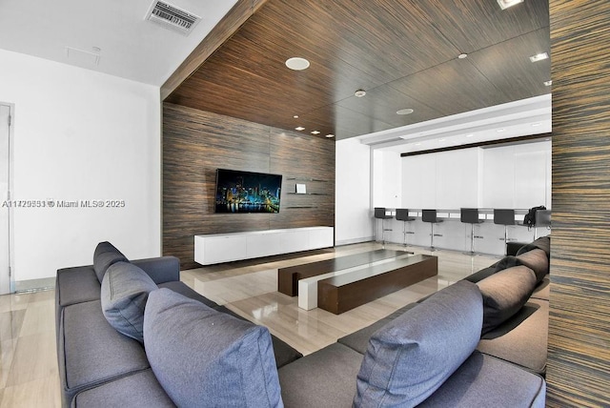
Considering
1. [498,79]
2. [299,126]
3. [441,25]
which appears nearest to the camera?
[441,25]

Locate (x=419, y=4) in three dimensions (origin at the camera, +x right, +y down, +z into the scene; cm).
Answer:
(93, -162, 232)

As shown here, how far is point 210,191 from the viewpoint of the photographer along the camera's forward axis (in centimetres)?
516

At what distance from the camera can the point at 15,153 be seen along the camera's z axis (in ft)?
11.9

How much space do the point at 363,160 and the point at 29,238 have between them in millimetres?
7197

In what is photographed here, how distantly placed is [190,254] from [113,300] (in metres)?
3.89

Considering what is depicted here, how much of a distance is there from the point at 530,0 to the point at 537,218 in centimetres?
447

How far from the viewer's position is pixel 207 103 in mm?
4613

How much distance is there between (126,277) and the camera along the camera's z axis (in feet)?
4.70

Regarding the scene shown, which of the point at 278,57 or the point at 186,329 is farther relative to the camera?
the point at 278,57

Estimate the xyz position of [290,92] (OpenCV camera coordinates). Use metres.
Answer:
(-0.22, -1.62, 4.17)

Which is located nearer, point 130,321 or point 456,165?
point 130,321

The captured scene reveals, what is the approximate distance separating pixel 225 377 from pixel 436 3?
2892mm

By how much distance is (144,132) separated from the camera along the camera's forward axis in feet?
14.9

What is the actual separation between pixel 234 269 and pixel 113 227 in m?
1.96

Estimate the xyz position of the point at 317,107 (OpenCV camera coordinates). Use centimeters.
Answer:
(22, -163, 480)

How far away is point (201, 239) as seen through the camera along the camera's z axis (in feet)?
15.5

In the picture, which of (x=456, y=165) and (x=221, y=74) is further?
(x=456, y=165)

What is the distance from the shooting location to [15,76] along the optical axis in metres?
3.62

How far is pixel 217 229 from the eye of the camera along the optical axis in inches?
207

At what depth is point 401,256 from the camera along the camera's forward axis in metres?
4.58

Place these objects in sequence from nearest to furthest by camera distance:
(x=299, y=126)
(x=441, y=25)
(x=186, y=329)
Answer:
(x=186, y=329) < (x=441, y=25) < (x=299, y=126)

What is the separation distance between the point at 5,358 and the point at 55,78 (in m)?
3.48
